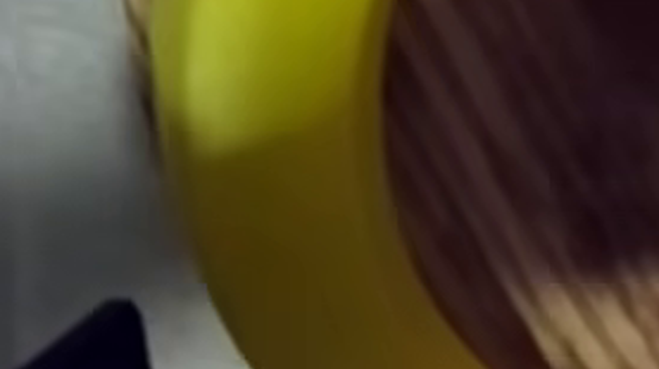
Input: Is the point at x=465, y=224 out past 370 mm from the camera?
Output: No
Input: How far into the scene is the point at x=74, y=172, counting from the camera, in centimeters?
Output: Approximately 17.9 cm
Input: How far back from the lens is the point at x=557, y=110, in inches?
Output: Approximately 5.9 in
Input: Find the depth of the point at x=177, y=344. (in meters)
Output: Approximately 0.194 m
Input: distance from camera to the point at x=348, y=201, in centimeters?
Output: Approximately 12.5 cm
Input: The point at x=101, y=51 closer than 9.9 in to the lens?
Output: Yes
